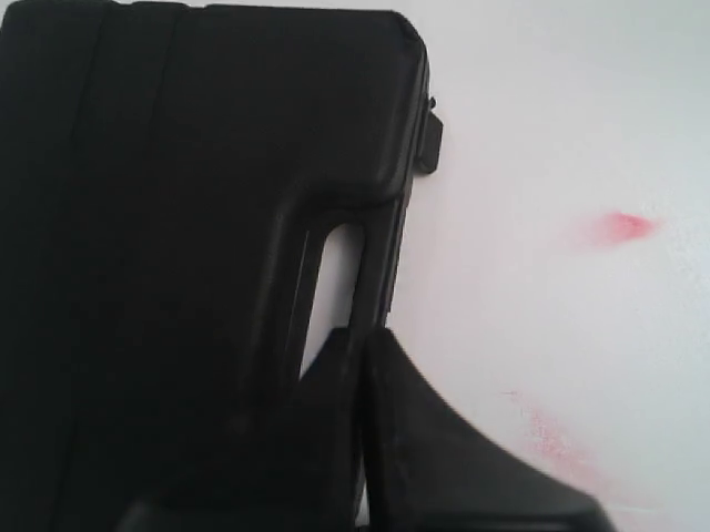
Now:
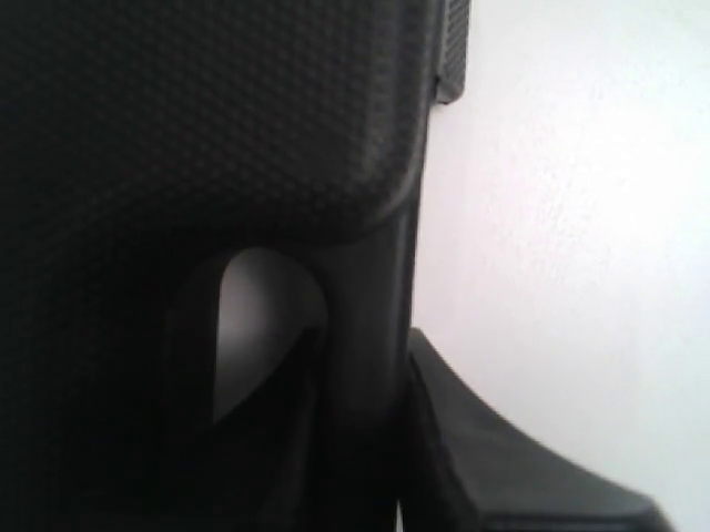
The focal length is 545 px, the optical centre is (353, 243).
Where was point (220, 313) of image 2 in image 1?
[323, 261]
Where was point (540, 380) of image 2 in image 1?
[471, 296]
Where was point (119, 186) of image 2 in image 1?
[299, 183]
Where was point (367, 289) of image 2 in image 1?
[380, 226]
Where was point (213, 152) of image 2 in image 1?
[328, 173]
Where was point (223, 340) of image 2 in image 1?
[324, 274]
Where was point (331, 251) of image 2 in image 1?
[367, 212]
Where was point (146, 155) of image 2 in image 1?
[308, 174]
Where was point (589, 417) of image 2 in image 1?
[495, 314]
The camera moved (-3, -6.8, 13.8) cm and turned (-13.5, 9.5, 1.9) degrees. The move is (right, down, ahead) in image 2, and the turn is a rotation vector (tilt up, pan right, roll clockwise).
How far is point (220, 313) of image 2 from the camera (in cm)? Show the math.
Match in image 1: (323, 261)
Lens distortion: small
Without the rotation = (323, 261) rotated by (13.5, -9.5, -1.9) degrees = (227, 132)
Parallax in y = 132 − 313 = -181 px
Pixels from centre = 132 − 243 = -111 px
Depth = (focal length × move down − pixels from centre × move ahead) ÷ parallax = (545 × (-6.8) − (-111) × 13.8) ÷ (-181) = (-3706 − (-1531.8)) ÷ (-181) = -2174.2 ÷ (-181) = 12.0 cm
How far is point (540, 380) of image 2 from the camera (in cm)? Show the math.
Match in image 1: (471, 296)
Lens distortion: small
Without the rotation = (471, 296) rotated by (13.5, -9.5, -1.9) degrees = (378, 165)
Parallax in y = 165 − 380 = -215 px
Pixels from centre = 165 − 243 = -78 px
Depth = (focal length × move down − pixels from centre × move ahead) ÷ parallax = (545 × (-6.8) − (-78) × 13.8) ÷ (-215) = (-3706 − (-1076.4)) ÷ (-215) = -2629.6 ÷ (-215) = 12.2 cm
